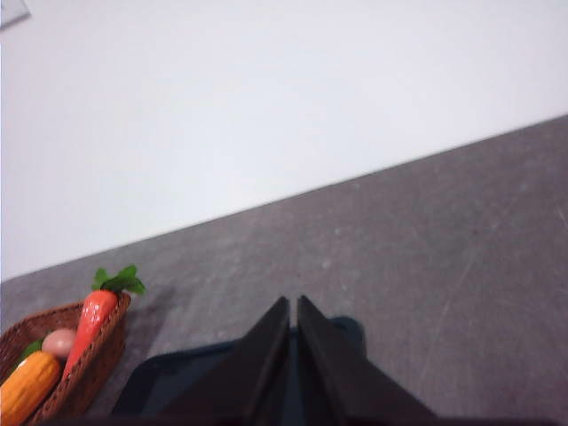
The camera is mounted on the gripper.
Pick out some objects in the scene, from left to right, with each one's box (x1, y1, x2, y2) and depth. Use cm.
1. brown wicker basket: [0, 293, 130, 426], 40.8 cm
2. red toy carrot: [63, 265, 146, 378], 47.7 cm
3. dark blue tray: [112, 317, 366, 425], 43.7 cm

